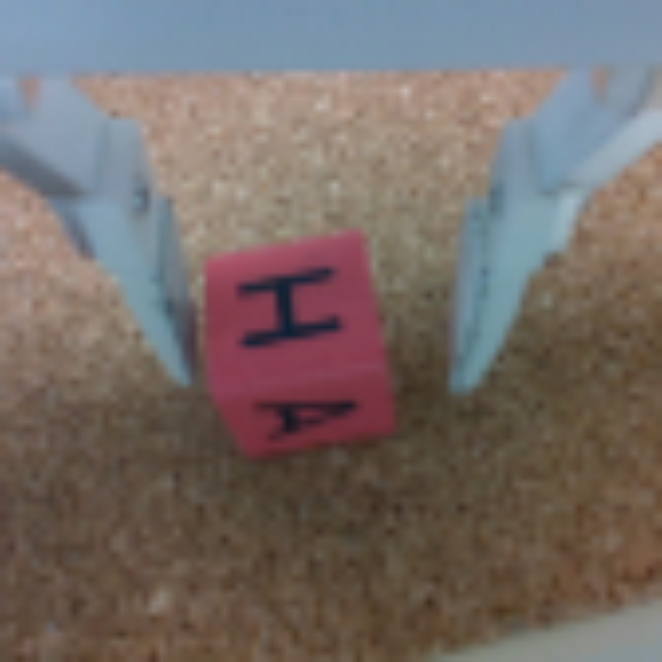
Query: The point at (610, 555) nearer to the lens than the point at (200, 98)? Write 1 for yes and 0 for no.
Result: 1
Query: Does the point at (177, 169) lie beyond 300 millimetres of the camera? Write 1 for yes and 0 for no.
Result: 0
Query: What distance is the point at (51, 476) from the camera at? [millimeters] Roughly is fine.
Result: Approximately 190 millimetres
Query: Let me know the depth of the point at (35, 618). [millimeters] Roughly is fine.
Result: Approximately 174 millimetres
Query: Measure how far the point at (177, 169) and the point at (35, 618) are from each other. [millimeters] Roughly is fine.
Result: Approximately 122 millimetres
